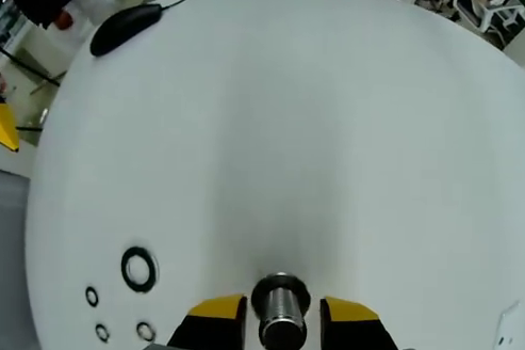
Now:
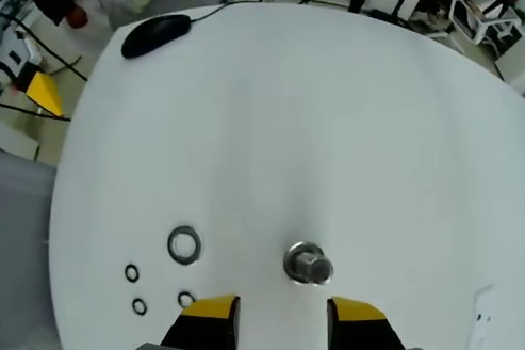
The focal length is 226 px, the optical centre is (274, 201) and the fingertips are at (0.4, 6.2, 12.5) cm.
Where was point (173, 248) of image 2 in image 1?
[127, 272]
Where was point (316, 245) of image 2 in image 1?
[294, 276]
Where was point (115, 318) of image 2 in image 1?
[82, 343]
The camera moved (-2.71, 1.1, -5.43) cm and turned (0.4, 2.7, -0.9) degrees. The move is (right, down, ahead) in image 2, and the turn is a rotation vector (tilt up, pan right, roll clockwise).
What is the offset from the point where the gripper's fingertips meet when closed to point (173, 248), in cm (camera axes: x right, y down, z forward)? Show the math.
Match in image 1: (127, 272)
Lens distortion: too large to triangulate
Depth ≈ 19.1 cm
Right of the camera ≈ -9.3 cm
Down from the camera ≈ 4.3 cm
From the fingertips = (right, down, depth) - fingertips = (-9.3, 4.3, 19.1) - (0.4, 6.2, 12.5) = (-9.7, -1.9, 6.6) cm
Would the fingertips close on that exact spot? no
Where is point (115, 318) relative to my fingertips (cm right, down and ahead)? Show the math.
Match in image 1: (82, 343)
Lens distortion: too large to triangulate
Depth ≈ 17.2 cm
Right of the camera ≈ -16.8 cm
Down from the camera ≈ 12.4 cm
From the fingertips = (right, down, depth) - fingertips = (-16.8, 12.4, 17.2) - (0.4, 6.2, 12.5) = (-17.2, 6.2, 4.7) cm
Would the fingertips close on that exact spot? no
